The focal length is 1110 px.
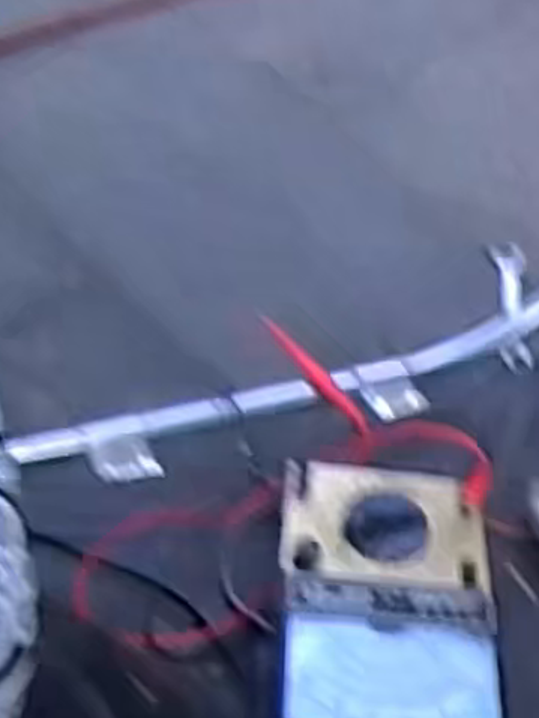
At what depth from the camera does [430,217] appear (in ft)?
3.722

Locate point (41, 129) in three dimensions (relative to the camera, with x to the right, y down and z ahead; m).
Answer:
(-0.237, -0.237, 1.206)

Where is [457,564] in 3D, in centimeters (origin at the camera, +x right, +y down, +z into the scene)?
(9.7, 10.6, 56.0)

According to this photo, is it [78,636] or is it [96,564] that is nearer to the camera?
[78,636]

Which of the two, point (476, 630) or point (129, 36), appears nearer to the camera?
point (476, 630)

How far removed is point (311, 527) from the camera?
0.560 metres

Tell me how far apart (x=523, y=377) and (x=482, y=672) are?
0.246m

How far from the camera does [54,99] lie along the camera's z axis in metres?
1.230

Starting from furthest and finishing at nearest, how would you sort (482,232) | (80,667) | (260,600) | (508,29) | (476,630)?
(508,29)
(482,232)
(260,600)
(476,630)
(80,667)

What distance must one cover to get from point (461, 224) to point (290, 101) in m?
0.241

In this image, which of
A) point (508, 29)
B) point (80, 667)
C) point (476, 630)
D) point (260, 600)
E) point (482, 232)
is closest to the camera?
point (80, 667)

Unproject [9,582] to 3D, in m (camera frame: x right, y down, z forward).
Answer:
(-0.058, 0.050, 0.250)

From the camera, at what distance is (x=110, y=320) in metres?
1.047

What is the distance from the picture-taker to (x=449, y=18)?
1.285m

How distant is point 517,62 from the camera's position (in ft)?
4.057

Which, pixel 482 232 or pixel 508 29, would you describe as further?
pixel 508 29

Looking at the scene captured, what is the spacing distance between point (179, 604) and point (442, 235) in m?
0.637

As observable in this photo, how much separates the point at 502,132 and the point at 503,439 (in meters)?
0.584

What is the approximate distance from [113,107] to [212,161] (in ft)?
0.419

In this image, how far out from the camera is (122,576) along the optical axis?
1.902ft

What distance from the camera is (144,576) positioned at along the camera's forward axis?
0.584m

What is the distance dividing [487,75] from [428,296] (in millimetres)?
310

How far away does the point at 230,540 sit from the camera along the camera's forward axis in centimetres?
61.2
